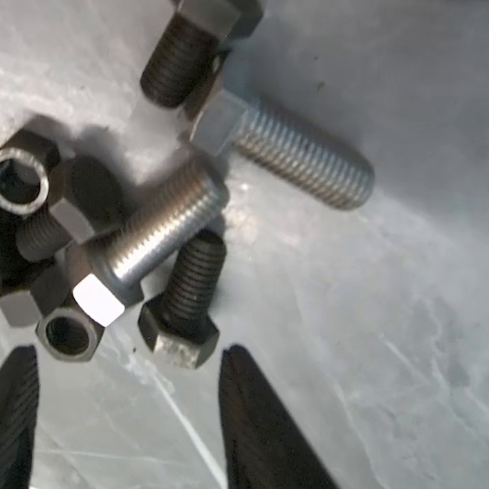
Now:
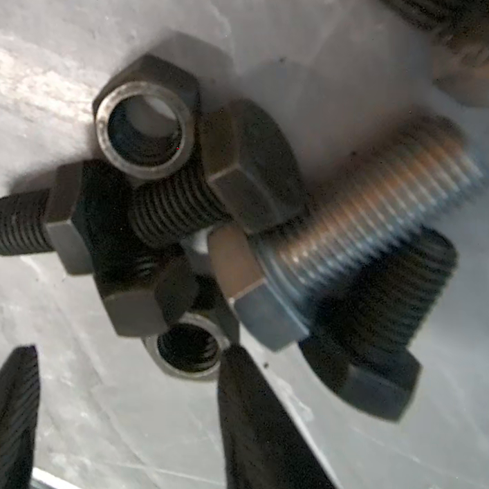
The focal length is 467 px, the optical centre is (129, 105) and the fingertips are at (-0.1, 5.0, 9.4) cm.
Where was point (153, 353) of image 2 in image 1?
[44, 342]
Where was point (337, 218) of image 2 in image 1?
[140, 230]
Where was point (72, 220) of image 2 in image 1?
out of view
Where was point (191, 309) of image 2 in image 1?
[63, 304]
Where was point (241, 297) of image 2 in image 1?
[78, 289]
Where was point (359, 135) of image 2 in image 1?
[161, 173]
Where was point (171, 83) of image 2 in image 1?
[30, 148]
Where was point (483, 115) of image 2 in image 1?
[224, 156]
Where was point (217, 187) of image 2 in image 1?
[56, 215]
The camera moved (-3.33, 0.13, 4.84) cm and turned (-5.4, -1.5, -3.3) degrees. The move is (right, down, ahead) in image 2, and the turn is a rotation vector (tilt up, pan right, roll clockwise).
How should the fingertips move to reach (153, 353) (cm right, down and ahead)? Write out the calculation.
Same point in image 1: (44, 342)
Lens distortion: small
With the camera's turn undone = (44, 342) rotated by (5.4, 1.5, 3.3) degrees = (48, 284)
Disparity in x = 48 - 153 = -105 px
Pixels from centre = 48 - 129 = -81 px
Depth = (focal length * move right - pixels from centre * move ahead) / disparity = (467 * (-3.33) - (-81) * 4.84) / (-105) = (-1555.11 - (-392.04)) / (-105) = -1163.07 / (-105) = 11.1 cm
Right of the camera ≈ 0.6 cm
Down from the camera ≈ 5.5 cm
Offset = (right, down, depth) - fingertips = (0.6, 5.5, 11.1) - (-0.1, 5.0, 9.4) = (0.7, 0.5, 1.7) cm
Is that point where the fingertips would close? maybe
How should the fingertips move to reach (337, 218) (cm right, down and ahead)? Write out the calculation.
Same point in image 1: (140, 230)
Lens distortion: small
With the camera's turn undone = (140, 230) rotated by (5.4, 1.5, 3.3) degrees = (146, 185)
Disparity in x = 146 - 337 = -191 px
Pixels from centre = 146 - 129 = 17 px
Depth = (focal length * move right - pixels from centre * move ahead) / disparity = (467 * (-3.33) - 17 * 4.84) / (-191) = (-1555.11 - 82.28) / (-191) = -1637.39 / (-191) = 8.6 cm
Right of the camera = (x - centre x) * depth / focal length = (337 - 129) * 8.6 / 467 = 3.8 cm
Down from the camera = (y - centre y) * depth / focal length = (218 - 105) * 8.6 / 467 = 2.1 cm
Offset = (right, down, depth) - fingertips = (3.8, 2.1, 8.6) - (-0.1, 5.0, 9.4) = (3.9, -2.9, -0.8) cm
Is that point where the fingertips would close? no
